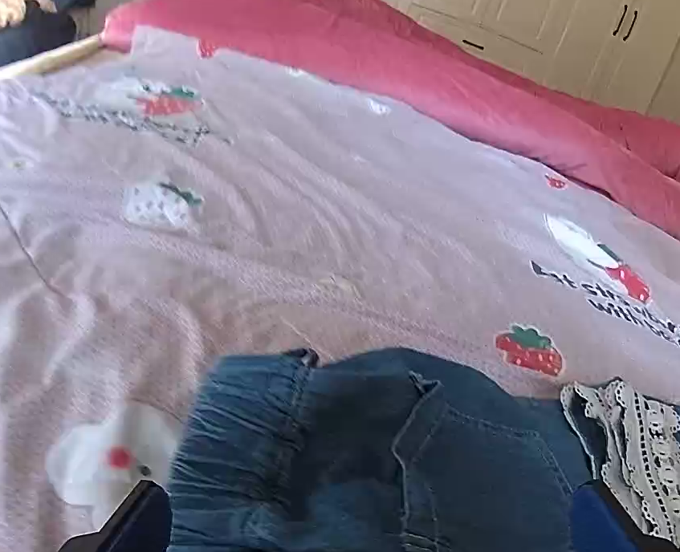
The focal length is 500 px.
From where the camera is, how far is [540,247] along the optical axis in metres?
0.504

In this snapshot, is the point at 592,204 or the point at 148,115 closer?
the point at 148,115

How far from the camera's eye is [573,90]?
2.612 metres

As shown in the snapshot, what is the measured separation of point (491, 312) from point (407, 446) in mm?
215

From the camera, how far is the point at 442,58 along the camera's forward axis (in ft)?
2.697

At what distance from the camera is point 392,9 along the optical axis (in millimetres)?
1544

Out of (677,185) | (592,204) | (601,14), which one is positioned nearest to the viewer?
(592,204)

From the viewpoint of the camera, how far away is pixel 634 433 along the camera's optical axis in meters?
0.243

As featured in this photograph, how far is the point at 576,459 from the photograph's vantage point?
23.3 cm

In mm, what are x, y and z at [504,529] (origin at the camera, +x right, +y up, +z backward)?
(75, -113, -193)

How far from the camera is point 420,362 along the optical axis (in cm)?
23.3

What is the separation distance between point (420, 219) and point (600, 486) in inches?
15.32

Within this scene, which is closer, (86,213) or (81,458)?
(81,458)

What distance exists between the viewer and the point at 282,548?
0.133 metres

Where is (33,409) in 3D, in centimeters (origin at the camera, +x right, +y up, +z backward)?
(-14.1, -5.5, -18.8)

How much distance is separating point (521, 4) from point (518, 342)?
107.12 inches

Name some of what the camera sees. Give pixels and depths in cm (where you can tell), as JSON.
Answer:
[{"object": "bed cover", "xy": [128, 283], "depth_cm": 27.8}, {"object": "blue denim pants", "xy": [409, 524], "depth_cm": 14.9}, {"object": "white lace band", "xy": [657, 484]}, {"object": "pink duvet", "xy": [449, 75], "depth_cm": 79.3}]

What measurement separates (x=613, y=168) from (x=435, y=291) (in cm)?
62.8
